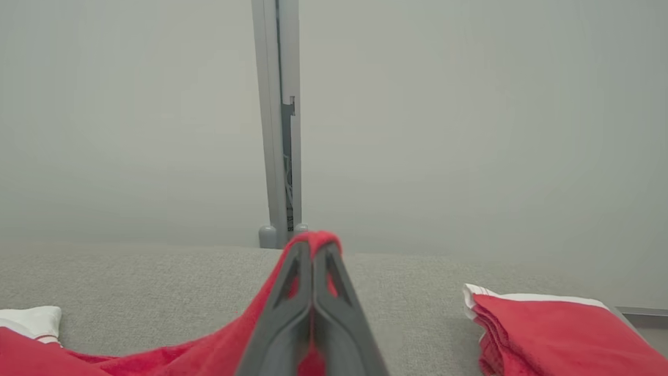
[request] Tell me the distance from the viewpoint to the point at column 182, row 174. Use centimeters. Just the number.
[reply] 71.2
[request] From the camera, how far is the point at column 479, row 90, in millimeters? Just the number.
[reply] 640
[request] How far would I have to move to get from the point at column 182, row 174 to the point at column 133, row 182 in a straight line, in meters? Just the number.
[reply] 0.112
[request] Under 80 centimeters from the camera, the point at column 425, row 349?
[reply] yes
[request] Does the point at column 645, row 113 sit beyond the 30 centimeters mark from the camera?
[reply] yes
